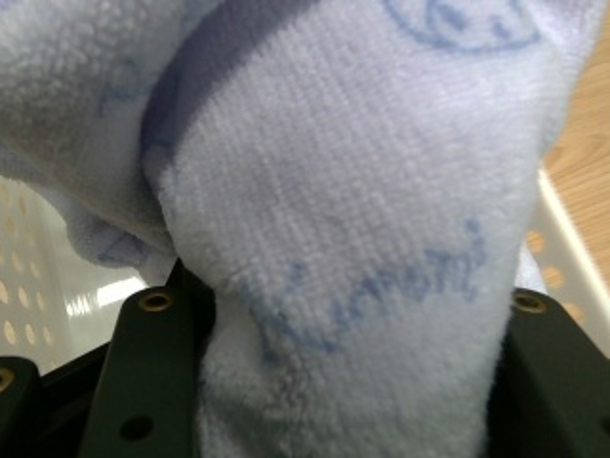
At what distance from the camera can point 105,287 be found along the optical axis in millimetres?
191

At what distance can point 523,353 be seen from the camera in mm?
68

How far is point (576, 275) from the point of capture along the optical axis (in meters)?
0.159

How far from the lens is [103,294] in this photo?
7.46 inches

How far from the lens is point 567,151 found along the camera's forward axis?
0.931 feet

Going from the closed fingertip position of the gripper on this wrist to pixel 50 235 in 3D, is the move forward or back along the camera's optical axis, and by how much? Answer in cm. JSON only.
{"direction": "forward", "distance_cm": 8.0}

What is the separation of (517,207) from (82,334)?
0.618 ft

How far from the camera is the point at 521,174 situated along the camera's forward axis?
0.196 feet

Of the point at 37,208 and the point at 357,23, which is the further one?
the point at 37,208

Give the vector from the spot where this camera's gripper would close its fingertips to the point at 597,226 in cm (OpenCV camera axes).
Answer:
(17.9, -0.8, 15.7)

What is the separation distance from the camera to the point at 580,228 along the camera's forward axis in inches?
10.51

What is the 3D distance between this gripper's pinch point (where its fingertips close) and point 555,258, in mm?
107

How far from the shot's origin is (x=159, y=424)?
52 millimetres

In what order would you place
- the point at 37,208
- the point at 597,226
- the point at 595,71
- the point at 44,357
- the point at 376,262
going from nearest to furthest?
1. the point at 376,262
2. the point at 44,357
3. the point at 37,208
4. the point at 597,226
5. the point at 595,71

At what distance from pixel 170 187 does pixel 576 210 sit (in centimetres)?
28.0

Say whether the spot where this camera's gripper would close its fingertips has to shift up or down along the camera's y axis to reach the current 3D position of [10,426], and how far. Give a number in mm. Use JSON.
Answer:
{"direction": "down", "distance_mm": 21}

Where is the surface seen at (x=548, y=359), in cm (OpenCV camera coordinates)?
(3.7, 2.0, 6.7)

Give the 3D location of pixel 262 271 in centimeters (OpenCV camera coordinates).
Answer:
(-0.6, 0.6, 5.7)

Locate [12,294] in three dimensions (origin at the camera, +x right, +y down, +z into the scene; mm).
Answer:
(-108, 24, 143)

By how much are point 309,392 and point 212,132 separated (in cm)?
3.9

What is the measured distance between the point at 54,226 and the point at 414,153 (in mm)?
197

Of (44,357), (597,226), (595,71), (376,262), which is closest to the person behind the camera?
(376,262)

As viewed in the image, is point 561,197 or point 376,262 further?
point 561,197

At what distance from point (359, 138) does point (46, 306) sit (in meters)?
0.171

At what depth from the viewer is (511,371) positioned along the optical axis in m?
0.070

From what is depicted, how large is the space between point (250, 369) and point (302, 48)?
4.6cm

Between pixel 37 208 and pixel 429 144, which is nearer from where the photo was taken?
pixel 429 144
